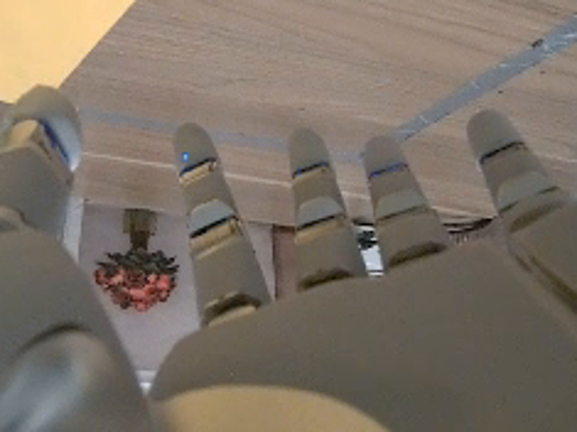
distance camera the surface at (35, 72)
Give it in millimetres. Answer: 323 millimetres or so.
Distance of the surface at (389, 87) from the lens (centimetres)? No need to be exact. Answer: Its depth is about 33 centimetres.
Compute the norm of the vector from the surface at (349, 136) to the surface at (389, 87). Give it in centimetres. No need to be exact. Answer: Roughly 8 centimetres.
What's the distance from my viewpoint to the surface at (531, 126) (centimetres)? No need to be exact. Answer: Depth: 38 centimetres.
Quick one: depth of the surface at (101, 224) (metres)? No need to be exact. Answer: I'd estimate 0.61 metres.
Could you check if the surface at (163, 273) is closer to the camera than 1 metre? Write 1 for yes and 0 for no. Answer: 1
